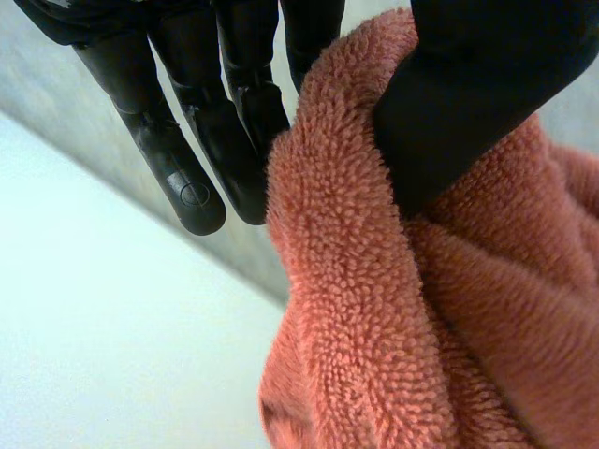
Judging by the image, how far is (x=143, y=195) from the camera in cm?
59.7

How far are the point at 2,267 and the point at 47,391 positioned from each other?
0.607ft

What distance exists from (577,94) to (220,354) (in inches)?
20.78

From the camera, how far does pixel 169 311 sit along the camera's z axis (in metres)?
0.468

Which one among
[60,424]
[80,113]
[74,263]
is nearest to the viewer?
[60,424]

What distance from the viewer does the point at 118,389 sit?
379 millimetres

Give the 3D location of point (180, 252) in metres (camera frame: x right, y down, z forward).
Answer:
(-0.183, 0.037, 0.560)

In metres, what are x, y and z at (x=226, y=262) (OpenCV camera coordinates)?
(-0.111, 0.053, 0.558)

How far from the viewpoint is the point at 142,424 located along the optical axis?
0.363m

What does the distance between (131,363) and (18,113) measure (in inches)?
22.18

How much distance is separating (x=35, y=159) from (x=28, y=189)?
0.278 feet

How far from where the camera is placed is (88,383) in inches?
14.77

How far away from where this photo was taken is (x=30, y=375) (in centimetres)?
36.5

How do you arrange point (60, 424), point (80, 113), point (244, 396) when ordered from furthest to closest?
point (80, 113)
point (244, 396)
point (60, 424)

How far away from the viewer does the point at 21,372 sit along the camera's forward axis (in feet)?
1.196

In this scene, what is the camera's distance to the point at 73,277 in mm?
463

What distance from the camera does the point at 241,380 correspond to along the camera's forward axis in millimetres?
421

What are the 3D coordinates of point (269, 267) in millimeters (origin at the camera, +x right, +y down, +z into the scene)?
(-46, 59, 539)

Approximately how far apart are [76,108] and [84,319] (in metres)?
0.388

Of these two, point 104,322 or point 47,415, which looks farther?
point 104,322

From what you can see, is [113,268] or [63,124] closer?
[113,268]

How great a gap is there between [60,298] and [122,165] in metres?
0.256
